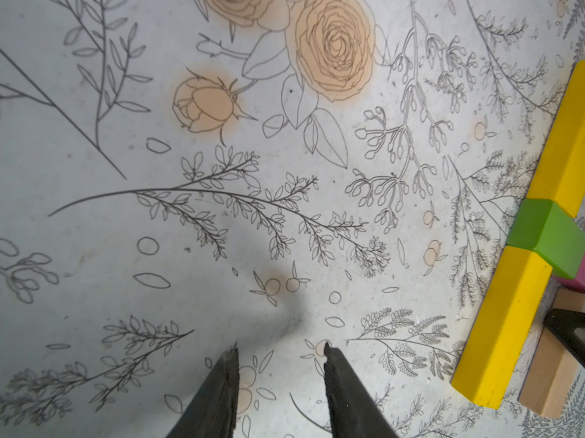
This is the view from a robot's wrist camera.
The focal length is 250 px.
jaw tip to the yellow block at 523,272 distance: 15.4 cm
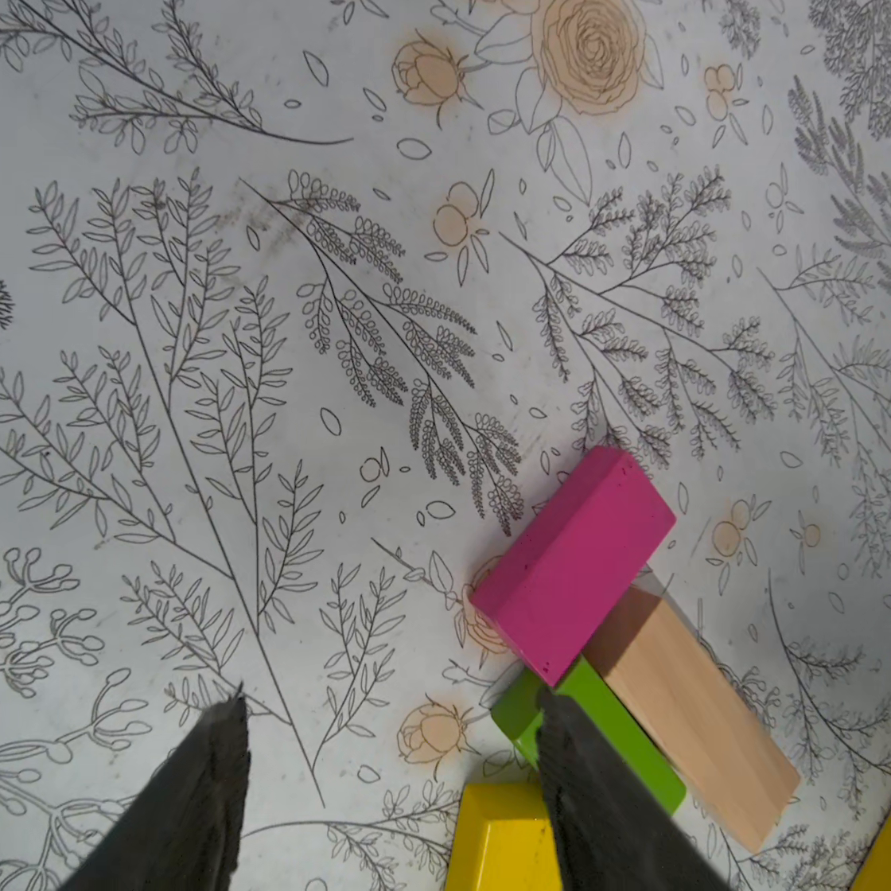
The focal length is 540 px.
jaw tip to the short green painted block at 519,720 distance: 7.6 cm
